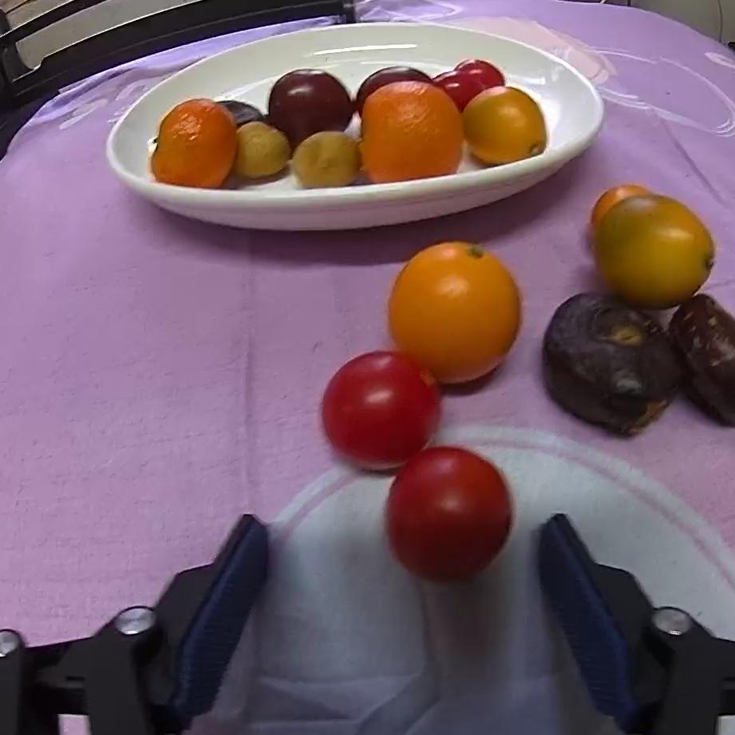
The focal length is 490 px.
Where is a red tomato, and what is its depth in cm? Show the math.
Pixel: (447, 500)
Edge pixels: (448, 447), (448, 580)
Apparent size = 580 - 447 = 133 px
Actual size ≈ 3.0 cm
Depth = focal length · actual size / apparent size = 490 · 3.0 / 133 = 11.1 cm
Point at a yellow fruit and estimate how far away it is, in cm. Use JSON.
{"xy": [656, 255], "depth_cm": 12.5}
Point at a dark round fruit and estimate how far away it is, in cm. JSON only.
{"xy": [309, 102], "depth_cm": 18.5}
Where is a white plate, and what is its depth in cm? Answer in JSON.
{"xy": [242, 74], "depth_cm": 26.2}
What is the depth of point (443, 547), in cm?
10.1
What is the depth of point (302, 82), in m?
0.183
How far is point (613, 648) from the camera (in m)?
0.069
